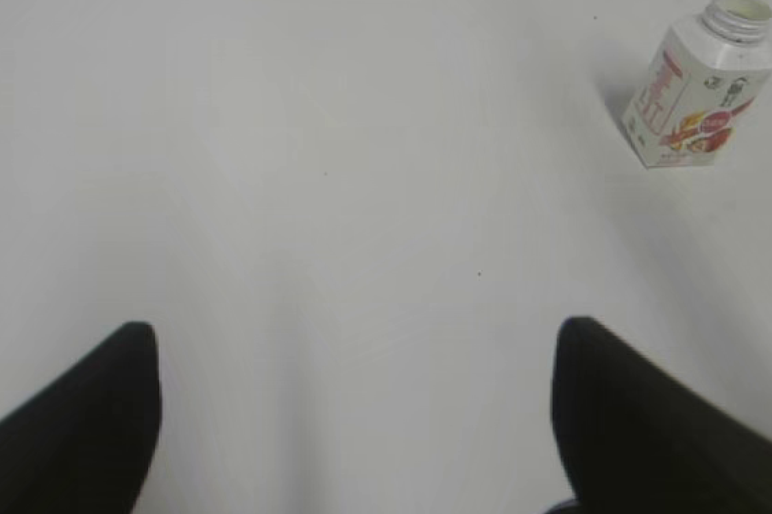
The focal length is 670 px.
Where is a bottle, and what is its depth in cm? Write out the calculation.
Location: (701, 85)
Endpoints: (656, 51), (745, 112)
Apparent span = √((745 − 656)² + (112 − 51)²) = 108 px
Physical span ≈ 6.7 cm
Distance from the camera = focal length × physical span ÷ apparent span = 670 × 6.7 ÷ 108 = 41.6 cm
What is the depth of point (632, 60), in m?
0.568
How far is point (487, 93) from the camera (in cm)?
53.1
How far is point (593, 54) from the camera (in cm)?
57.0
